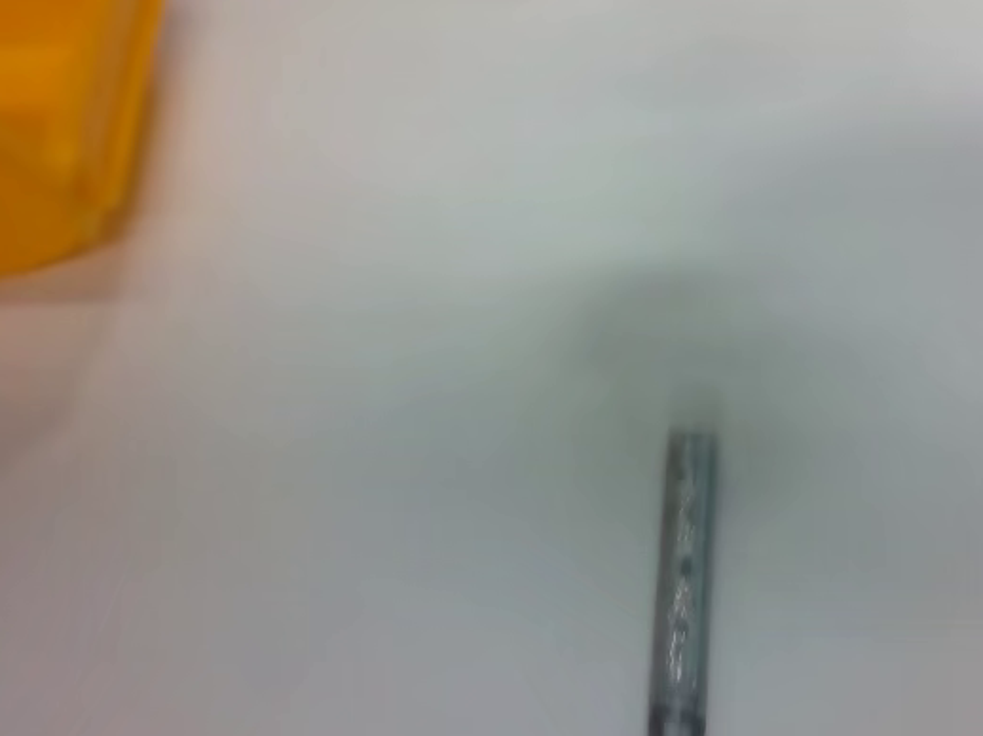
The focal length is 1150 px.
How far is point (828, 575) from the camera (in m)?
0.316
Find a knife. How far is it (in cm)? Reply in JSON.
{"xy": [684, 619], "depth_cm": 31.0}
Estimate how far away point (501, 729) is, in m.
0.300
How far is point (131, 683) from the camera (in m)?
0.316
